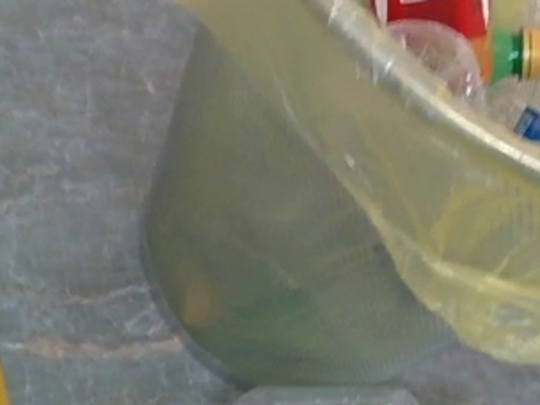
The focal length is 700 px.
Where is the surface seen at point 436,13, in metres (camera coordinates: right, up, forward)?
(0.075, 0.086, 0.306)

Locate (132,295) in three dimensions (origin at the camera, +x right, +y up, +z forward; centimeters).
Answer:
(-8.2, -5.5, 44.1)

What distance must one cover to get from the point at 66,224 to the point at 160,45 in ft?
0.581

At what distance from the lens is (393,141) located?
0.209 m

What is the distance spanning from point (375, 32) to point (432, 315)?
6.21 inches

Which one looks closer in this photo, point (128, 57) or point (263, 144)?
point (263, 144)

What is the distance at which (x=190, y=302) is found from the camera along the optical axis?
0.401m

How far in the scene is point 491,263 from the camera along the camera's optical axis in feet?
0.754

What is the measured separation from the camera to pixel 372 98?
20.5cm

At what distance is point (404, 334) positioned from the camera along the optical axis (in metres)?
0.339

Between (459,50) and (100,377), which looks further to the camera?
(100,377)

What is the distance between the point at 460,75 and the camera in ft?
0.783

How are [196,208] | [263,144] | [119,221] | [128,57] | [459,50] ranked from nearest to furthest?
[459,50] → [263,144] → [196,208] → [119,221] → [128,57]

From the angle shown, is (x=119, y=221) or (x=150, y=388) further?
(x=119, y=221)

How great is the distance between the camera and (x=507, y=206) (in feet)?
0.685

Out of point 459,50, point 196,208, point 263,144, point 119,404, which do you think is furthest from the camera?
point 119,404

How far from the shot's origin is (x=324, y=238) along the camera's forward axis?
0.296 metres

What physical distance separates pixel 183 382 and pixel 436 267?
23.3 centimetres

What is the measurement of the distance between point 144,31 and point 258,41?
341 millimetres

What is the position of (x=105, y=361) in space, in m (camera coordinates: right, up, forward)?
(-0.091, -0.088, 0.415)

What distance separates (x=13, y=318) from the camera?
1.344 feet

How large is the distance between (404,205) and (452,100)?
4.2 cm

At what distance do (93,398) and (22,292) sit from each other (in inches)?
2.89
